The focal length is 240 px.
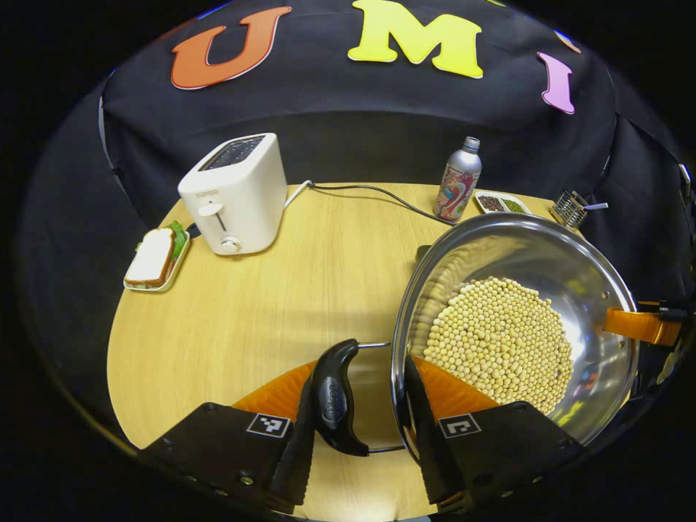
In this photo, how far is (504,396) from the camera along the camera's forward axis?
0.431 ft

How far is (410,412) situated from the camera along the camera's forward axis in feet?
0.28

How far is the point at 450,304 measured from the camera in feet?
0.64

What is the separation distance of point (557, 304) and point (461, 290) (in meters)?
0.13

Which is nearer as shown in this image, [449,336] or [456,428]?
[456,428]

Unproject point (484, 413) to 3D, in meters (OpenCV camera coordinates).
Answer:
(0.050, 0.067, 0.058)

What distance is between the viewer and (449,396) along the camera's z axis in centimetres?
8.2

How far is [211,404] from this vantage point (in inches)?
2.67

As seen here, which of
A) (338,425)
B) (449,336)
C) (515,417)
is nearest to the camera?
(515,417)

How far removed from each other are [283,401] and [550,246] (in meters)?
0.26

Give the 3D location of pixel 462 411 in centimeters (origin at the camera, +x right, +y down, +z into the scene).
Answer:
(4.6, 7.1, 6.8)

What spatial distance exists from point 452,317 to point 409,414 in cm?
12.4

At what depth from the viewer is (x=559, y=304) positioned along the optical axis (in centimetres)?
17.5

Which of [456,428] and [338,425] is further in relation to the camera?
[338,425]

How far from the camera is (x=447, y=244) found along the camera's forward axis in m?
0.15

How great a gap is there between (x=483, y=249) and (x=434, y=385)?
143 mm

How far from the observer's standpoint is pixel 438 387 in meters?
0.09

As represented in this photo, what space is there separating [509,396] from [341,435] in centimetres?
15.4

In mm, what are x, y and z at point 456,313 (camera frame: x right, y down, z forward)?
(98, 55, 189)

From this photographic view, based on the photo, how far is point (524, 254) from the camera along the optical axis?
0.600 ft

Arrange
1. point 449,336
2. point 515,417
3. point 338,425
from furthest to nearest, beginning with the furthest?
point 449,336 > point 338,425 > point 515,417

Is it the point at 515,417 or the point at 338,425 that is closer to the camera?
the point at 515,417

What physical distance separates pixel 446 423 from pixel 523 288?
0.21 m
